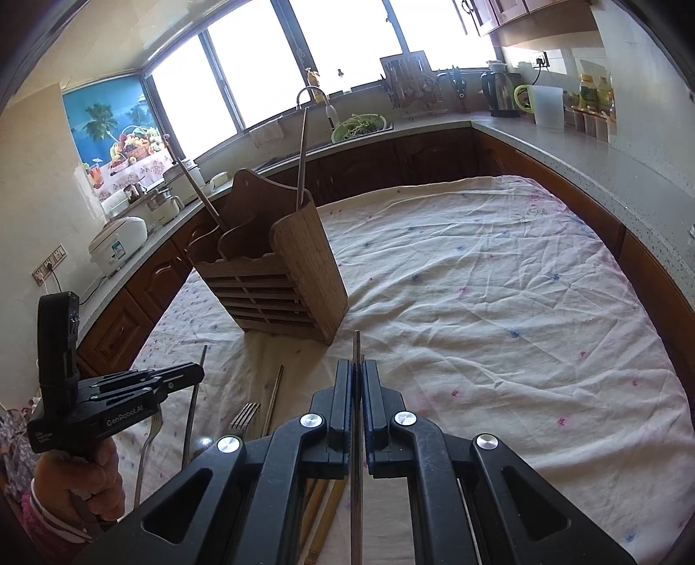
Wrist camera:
Which object lies further away from the lens, the spot at pixel 275,484 or the spot at pixel 388,439? Answer in a sentence.
The spot at pixel 388,439 is further away.
Tell me the distance from the camera to the spot at pixel 387,267. Answer in m. Answer in a sentence.
It's roughly 0.345 m from the lens.
How far back from the spot at pixel 299,468 is the spot at pixel 507,272 along the optical axis? Answer in m. Tell me briefly.
Around 0.210 m deeper.
Find the distance between the spot at pixel 407,470 and the camera. Answer in m. Answer in a sentence.
I'd estimate 0.067 m.
Could you estimate how far the spot at pixel 153,357 is from the camera? Answer in m. Answer in a sentence.
It's roughly 0.368 m from the lens.
